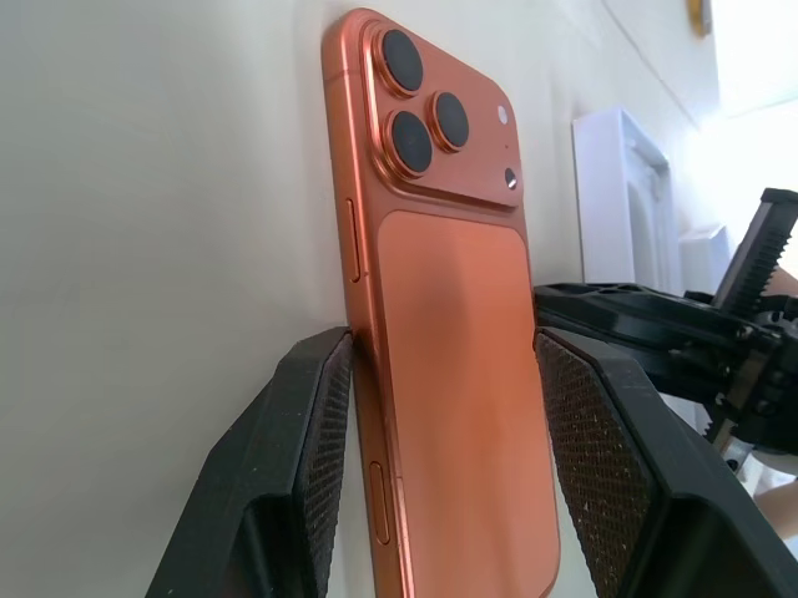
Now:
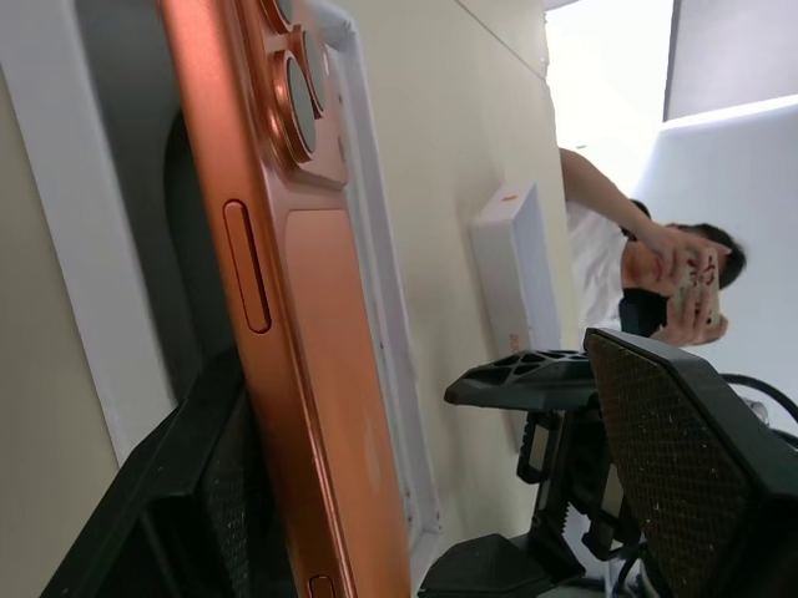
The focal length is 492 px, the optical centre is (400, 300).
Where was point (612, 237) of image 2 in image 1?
hidden
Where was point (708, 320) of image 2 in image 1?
out of view
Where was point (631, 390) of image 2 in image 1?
on the gripper
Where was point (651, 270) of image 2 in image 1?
out of view
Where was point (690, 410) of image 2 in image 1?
on the gripper
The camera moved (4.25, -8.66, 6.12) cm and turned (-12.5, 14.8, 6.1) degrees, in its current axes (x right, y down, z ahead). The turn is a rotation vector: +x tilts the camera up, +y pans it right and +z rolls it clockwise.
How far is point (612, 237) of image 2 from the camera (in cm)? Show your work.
In image 1: hidden, so can't triangulate
Depth by eye ~ 107.9 cm
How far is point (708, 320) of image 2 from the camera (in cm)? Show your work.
In image 1: out of view, so can't triangulate
Depth by eye ~ 92.4 cm
